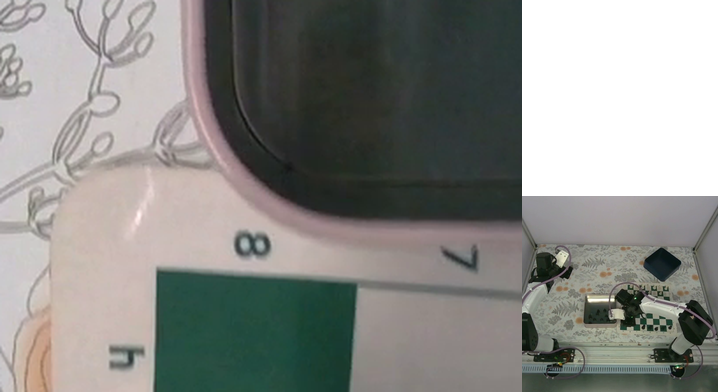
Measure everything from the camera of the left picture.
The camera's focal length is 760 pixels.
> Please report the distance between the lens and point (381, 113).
around 130 mm
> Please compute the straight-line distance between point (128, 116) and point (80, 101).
around 10 mm
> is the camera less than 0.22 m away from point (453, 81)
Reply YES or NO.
YES
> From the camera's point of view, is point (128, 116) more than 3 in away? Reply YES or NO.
YES
